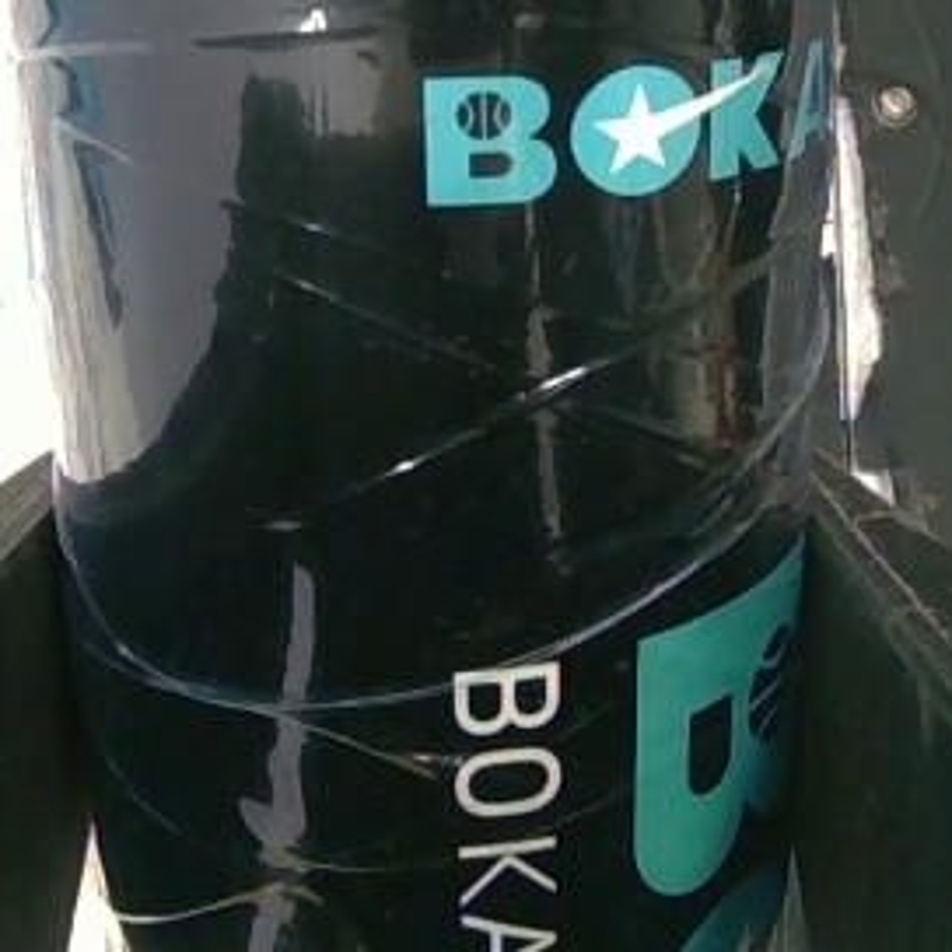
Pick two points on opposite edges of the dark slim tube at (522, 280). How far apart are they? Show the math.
Actual size ≈ 5.4 cm
Endpoints: (43, 280), (817, 280)
Size in the image = 817 − 43 = 774 px
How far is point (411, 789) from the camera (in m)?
0.09
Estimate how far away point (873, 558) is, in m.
0.11
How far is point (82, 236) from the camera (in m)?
0.09
